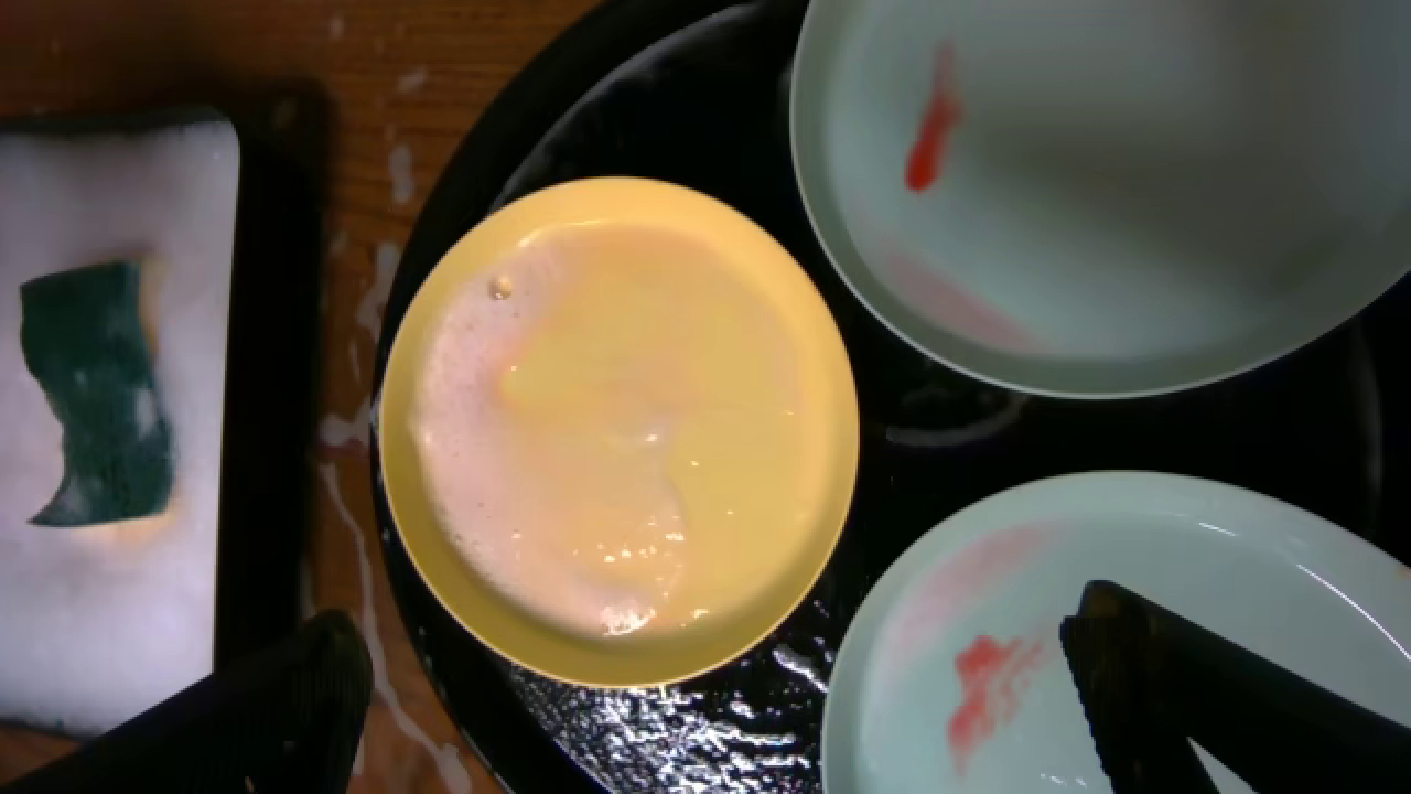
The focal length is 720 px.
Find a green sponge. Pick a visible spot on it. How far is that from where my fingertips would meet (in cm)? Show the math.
Where the fingertips would meet: pixel (697, 656), depth ≈ 9.5 cm
Green sponge: pixel (80, 331), depth ≈ 31.2 cm
Forward = object depth − fingertip depth = 31.2 − 9.5 = 21.7 cm
Right of the fingertips ≈ -27.2 cm
Down from the fingertips ≈ -6.2 cm
Total distance = √(forward² + right² + down²) = √(21.7² + (-27.2)² + (-6.2)²) = 35.3 cm
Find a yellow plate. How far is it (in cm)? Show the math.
Pixel: (569, 658)
Opposite edges: (617, 179), (617, 684)
Size in pixels = 684 − 179 = 505 px
Physical size ≈ 18.3 cm
Distance = focal length × physical size ÷ size in pixels = 720 × 18.3 ÷ 505 = 26.1 cm
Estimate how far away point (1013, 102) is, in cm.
22.8
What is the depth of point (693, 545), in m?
0.266
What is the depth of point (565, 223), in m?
0.273
